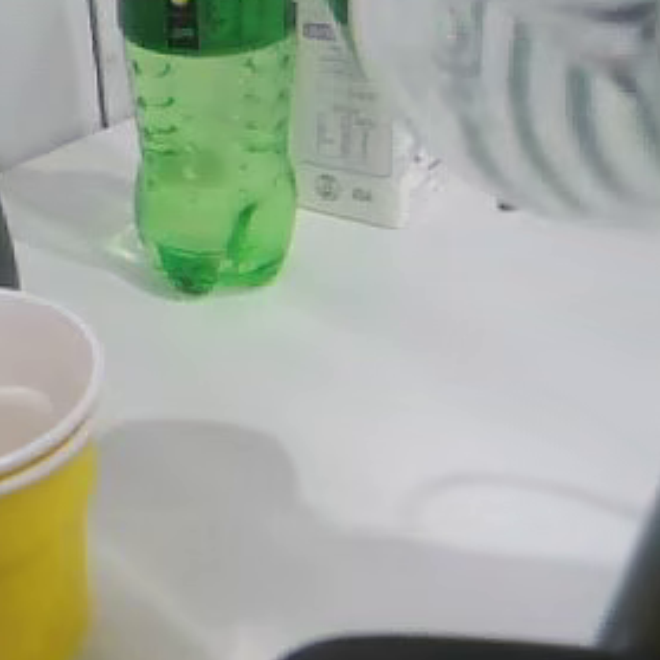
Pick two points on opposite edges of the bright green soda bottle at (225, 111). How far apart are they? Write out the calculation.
Physical size: about 5.5 cm
Opposite edges: (136, 111), (289, 111)
Size in the image = 289 - 136 = 153 px
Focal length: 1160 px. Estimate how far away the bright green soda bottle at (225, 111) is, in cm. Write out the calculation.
Distance = focal length * physical size / size in the image = 1160 * 5.5 / 153 = 41.7 cm
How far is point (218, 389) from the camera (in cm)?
39.0
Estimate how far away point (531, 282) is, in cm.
43.4
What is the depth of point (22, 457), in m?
0.240
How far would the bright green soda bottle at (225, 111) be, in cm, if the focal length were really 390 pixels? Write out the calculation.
Distance = focal length * physical size / size in the image = 390 * 5.5 / 153 = 14.0 cm
